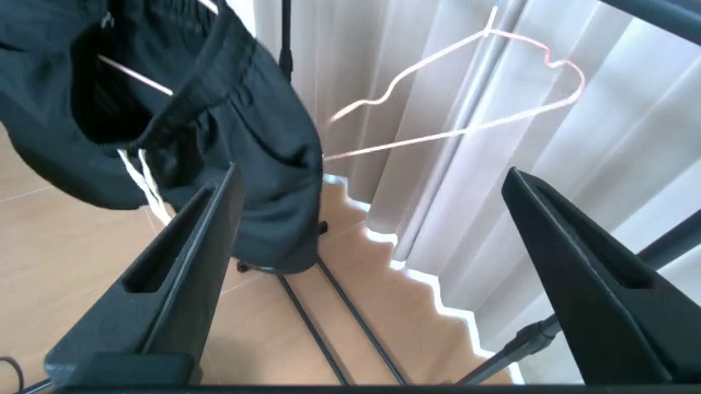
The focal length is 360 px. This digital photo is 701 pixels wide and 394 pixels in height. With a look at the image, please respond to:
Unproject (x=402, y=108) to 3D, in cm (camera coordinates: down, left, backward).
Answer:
(-29.7, -18.6, -117.5)

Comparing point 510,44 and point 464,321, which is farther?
point 464,321

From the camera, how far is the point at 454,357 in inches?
50.49

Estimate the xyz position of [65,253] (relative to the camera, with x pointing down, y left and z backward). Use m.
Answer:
(0.209, 1.064, -1.327)

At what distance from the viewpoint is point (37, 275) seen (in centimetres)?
125.9

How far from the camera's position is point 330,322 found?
4.287 ft

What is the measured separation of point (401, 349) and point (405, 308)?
0.163 metres

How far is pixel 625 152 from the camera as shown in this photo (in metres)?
0.699

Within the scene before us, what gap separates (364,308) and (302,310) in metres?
0.235

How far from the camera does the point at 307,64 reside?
5.258 ft

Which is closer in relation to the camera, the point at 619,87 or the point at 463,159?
the point at 619,87

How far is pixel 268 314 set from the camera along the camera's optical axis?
4.264 feet

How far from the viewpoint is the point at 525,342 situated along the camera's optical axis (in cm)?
47.9

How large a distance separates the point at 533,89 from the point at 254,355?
115.1 cm

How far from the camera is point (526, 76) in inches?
30.72

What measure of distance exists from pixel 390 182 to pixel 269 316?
2.191 feet

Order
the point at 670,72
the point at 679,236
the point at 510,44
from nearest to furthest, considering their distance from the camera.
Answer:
the point at 679,236 → the point at 670,72 → the point at 510,44

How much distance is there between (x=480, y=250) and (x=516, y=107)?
0.462 meters

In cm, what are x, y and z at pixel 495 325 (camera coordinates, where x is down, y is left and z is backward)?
(43.9, -51.3, -120.9)

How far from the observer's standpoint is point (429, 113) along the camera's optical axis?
107.5 cm

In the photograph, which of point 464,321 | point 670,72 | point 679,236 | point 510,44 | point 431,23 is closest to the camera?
point 679,236

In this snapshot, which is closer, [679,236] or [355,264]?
[679,236]

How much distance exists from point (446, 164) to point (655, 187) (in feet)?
1.601
